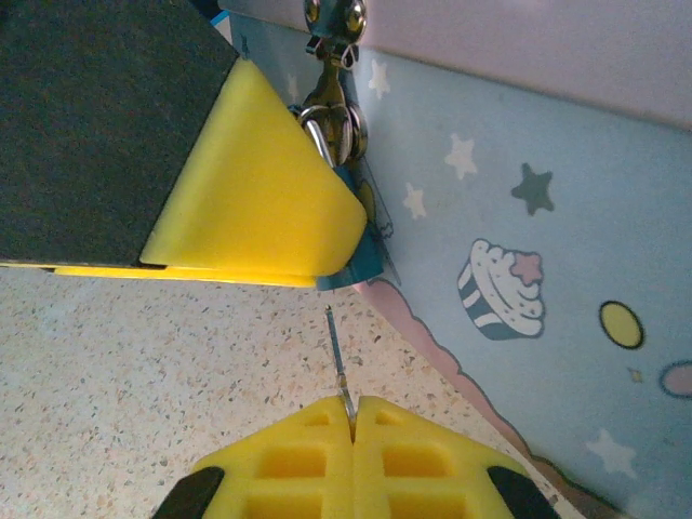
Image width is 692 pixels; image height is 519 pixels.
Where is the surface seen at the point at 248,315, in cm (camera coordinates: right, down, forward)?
(-5.0, 2.6, 21.2)

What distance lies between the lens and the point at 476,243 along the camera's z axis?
0.069 metres

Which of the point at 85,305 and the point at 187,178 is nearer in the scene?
the point at 187,178

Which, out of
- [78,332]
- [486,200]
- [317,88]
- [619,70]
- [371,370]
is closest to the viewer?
[619,70]

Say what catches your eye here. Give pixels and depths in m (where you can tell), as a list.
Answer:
- key [337, 357]
- speckled bench [130, 368]: 0.224 m

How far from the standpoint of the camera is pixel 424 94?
68 millimetres

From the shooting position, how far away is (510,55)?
0.053 metres

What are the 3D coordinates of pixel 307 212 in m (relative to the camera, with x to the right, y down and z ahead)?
(-0.007, -0.009, 0.077)

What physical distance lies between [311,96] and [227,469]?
0.080m

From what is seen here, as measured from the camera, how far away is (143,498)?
0.172 meters

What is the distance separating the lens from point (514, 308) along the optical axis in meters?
0.066

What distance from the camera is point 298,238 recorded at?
77 millimetres

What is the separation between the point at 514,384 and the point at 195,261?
57 mm

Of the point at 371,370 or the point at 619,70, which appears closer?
the point at 619,70

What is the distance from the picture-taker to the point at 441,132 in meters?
0.068

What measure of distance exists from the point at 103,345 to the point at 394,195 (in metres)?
0.231

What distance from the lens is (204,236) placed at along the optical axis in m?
0.064

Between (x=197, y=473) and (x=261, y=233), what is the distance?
0.125ft
